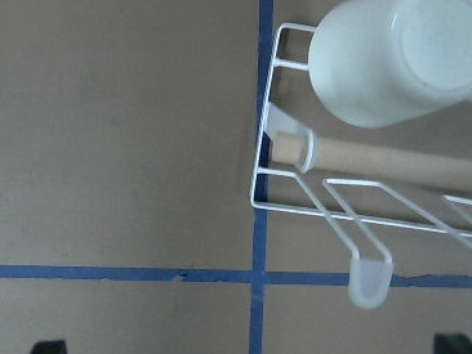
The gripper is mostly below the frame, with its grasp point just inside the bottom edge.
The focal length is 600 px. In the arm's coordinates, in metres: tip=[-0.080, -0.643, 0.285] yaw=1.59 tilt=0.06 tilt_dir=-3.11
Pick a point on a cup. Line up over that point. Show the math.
Cup: pixel (399, 54)
Where the gripper would land: (220, 193)
Offset right in the image ≈ 0.078 m
Offset up in the image ≈ 0.087 m
Image right, in the arm's axes = (cos(yaw), sin(yaw)) = (cos(1.59), sin(1.59)) = (-0.019, 1.000)
Image up, in the arm's axes = (-sin(yaw), cos(yaw)) = (-1.000, -0.019)
Move = offset right * image right + offset up * image up = 0.078 * (-0.019, 1.000) + 0.087 * (-1.000, -0.019) = (-0.088, 0.076) m
Target = tip + move = (-0.080, -0.643) + (-0.088, 0.076) = (-0.168, -0.567) m
Distance to move = sqrt((-0.088)^2 + 0.076^2) = 0.116 m
Lined up before the move (within 0.02 m)? 0.116 >= 0.02, so no
